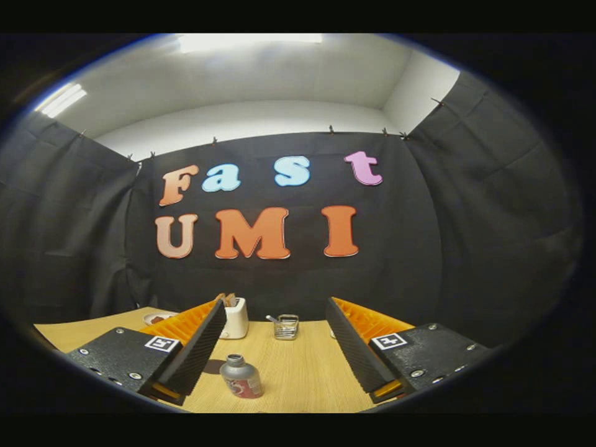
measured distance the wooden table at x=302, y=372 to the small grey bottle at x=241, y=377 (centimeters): 21
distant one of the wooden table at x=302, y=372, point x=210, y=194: point x=210, y=194
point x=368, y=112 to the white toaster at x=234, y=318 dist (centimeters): 242
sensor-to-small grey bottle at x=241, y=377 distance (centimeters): 26
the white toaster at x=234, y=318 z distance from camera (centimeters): 59
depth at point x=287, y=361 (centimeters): 46
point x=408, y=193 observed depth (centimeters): 96
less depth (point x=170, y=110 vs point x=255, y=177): point x=255, y=177
